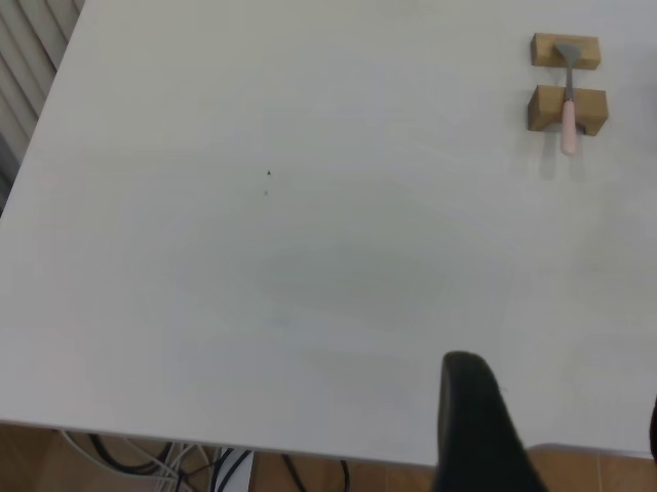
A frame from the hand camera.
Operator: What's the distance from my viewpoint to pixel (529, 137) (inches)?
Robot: The depth is 23.0 in.
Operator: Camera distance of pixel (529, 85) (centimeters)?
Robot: 61.0 cm.
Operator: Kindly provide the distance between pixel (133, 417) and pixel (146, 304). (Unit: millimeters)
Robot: It's about 90 mm.
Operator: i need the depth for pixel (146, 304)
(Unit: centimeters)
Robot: Depth: 51.2 cm.
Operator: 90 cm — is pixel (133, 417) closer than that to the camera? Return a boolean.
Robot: True
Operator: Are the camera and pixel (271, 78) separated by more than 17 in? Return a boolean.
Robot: True
